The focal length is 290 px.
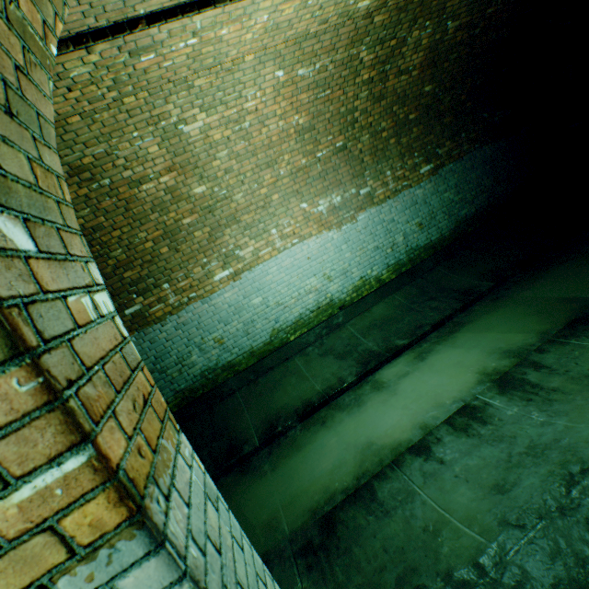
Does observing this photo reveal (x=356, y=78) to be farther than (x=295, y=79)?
Yes

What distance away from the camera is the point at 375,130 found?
584cm

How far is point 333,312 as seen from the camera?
6195mm

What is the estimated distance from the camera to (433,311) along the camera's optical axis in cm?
554

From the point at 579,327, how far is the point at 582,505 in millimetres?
2598

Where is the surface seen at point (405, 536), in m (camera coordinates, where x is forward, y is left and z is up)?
(2.32, -0.88, -1.91)

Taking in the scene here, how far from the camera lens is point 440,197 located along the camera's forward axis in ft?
22.1

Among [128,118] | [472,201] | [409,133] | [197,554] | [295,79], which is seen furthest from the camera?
[472,201]

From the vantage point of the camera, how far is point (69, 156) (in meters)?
3.58

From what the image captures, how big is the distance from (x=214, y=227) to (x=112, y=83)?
2522 millimetres

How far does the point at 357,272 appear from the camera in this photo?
20.6 ft

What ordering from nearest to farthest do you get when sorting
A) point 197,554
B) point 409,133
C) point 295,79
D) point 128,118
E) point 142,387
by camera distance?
point 197,554
point 142,387
point 128,118
point 295,79
point 409,133

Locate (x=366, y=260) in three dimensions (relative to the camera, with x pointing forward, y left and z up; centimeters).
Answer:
(632, -155, 72)

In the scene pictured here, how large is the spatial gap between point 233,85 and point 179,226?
225 cm

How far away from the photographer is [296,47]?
156 inches

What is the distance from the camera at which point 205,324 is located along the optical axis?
5445mm

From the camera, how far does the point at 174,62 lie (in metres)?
3.03

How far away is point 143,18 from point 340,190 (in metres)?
4.09

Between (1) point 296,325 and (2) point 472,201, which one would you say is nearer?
(1) point 296,325

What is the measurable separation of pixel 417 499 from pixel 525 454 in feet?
3.15

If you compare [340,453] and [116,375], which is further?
[340,453]

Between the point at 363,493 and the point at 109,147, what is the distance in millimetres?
4957

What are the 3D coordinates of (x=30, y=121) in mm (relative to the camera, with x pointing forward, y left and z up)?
(838, 750, 494)
